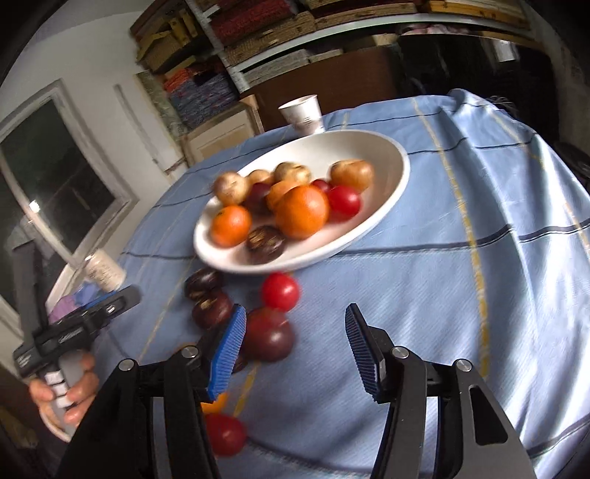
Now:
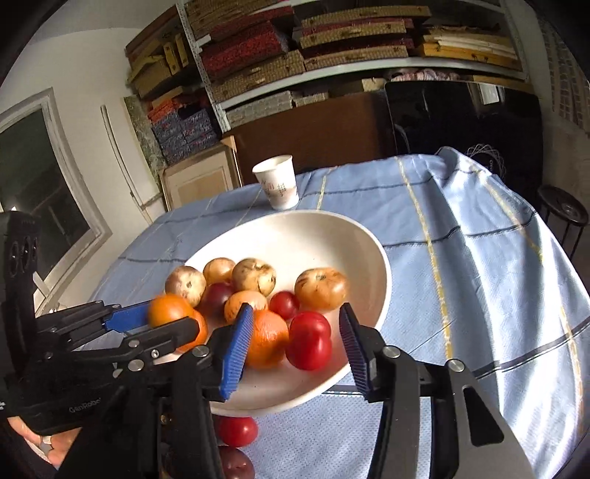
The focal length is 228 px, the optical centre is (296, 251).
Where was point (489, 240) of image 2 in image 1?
[495, 152]
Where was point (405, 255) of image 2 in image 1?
[420, 159]
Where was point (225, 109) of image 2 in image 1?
[241, 71]
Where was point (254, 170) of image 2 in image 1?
[282, 106]
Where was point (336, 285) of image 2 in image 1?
[362, 168]
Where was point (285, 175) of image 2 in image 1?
[311, 109]
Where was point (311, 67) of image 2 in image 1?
[322, 26]
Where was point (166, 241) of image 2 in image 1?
[199, 183]
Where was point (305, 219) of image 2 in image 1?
[332, 136]
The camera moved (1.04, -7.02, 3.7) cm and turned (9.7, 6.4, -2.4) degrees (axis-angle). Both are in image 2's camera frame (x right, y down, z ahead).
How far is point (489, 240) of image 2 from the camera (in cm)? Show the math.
Match in image 1: (495, 152)
Lens distortion: too large to triangulate
Depth ≈ 19.6 cm
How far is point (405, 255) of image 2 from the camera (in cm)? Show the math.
Match in image 1: (420, 159)
Lens distortion: too large to triangulate
Depth ≈ 23.2 cm
